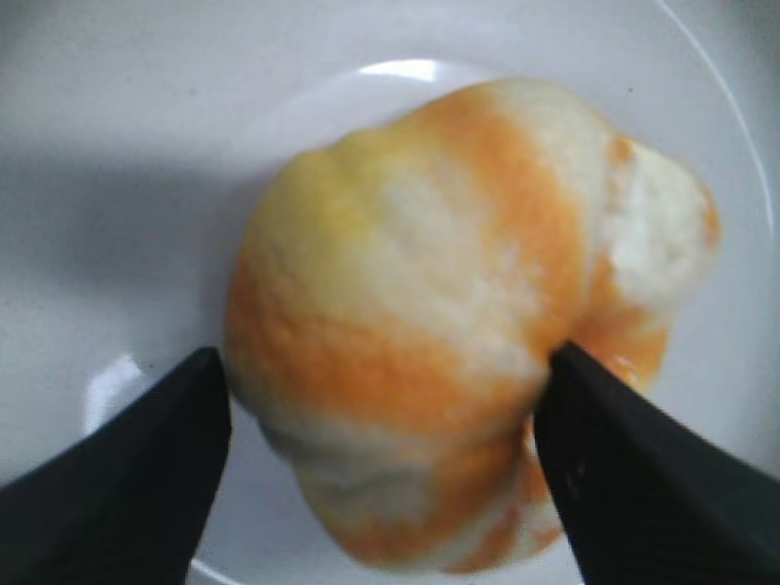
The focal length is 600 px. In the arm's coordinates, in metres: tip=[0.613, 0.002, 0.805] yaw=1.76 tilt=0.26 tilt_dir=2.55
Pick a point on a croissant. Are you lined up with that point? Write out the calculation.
Croissant: at (439, 305)
Going straight down, the gripper lands at: (386, 395)
Error right in the image ≈ 0.005 m
Error up in the image ≈ 0.026 m
Image right, in the arm's axes = (cos(yaw), sin(yaw)) = (cos(1.76), sin(1.76)) = (-0.188, 0.982)
Image up, in the arm's axes = (-sin(yaw), cos(yaw)) = (-0.982, -0.188)
Move = error right × image right + error up × image up = 0.005 × (-0.188, 0.982) + 0.026 × (-0.982, -0.188) = (-0.026, 0.000) m
Goal = tip + move = (0.613, 0.002) + (-0.026, 0.000) = (0.587, 0.002) m
Distance to move = √((-0.026)² + 0.000²) = 0.026 m
Lined up (within 0.02 m)? 0.026 ≥ 0.02, so no
